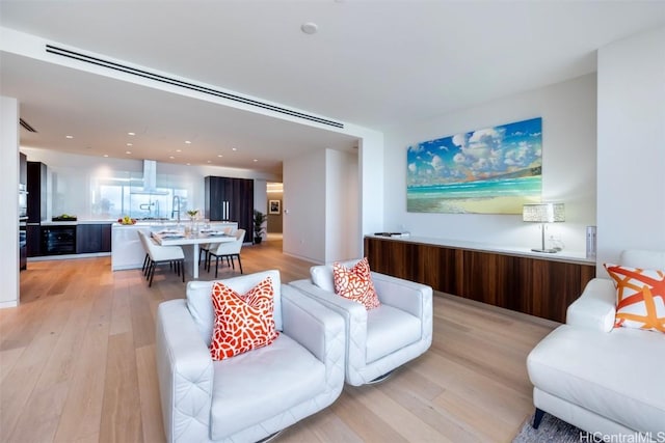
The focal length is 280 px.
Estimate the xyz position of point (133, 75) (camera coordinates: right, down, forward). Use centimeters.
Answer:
(-212, -156, 298)

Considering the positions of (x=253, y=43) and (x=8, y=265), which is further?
(x=8, y=265)

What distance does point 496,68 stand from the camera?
3.03 metres

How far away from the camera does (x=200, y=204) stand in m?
8.87

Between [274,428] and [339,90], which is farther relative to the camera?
[339,90]

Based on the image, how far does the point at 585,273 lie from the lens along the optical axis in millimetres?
2672

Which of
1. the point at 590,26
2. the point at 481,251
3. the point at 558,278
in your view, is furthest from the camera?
the point at 481,251

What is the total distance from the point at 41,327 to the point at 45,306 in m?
0.79

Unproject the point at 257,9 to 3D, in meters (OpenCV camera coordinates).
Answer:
(-0.58, -1.62, 2.15)

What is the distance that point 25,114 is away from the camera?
12.9ft

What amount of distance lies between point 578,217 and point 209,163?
840cm

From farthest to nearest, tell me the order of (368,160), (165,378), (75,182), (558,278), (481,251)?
(75,182) > (368,160) > (481,251) > (558,278) > (165,378)

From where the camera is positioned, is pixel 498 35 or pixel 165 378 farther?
pixel 498 35

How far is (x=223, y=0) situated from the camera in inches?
80.5

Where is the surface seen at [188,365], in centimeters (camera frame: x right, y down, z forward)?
(-59, 59, 114)

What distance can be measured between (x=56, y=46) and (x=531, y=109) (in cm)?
513

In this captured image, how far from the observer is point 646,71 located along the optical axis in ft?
7.89

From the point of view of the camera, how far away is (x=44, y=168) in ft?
21.1

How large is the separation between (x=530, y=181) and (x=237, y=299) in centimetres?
370

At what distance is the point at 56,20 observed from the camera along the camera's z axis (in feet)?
7.48

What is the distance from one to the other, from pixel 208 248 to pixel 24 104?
120 inches

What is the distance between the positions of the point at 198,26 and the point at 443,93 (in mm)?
2879

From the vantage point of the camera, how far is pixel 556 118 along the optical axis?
3.33m
